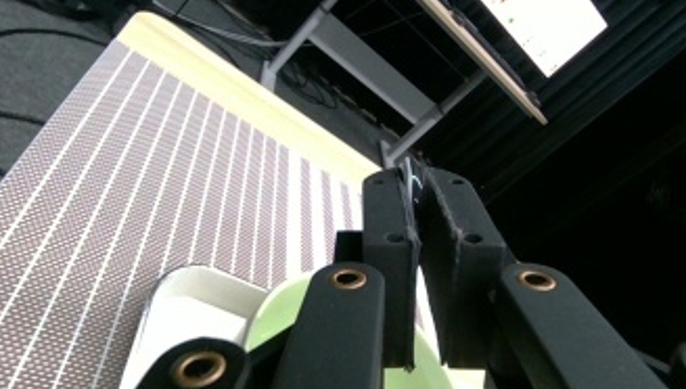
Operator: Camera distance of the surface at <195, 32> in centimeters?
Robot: 185.7cm
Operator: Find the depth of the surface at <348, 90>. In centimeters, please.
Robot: 251.8cm
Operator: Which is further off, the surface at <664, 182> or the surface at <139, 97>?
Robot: the surface at <664, 182>
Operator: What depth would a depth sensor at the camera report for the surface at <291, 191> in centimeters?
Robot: 35.9cm
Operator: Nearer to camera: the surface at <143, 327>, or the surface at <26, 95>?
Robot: the surface at <143, 327>
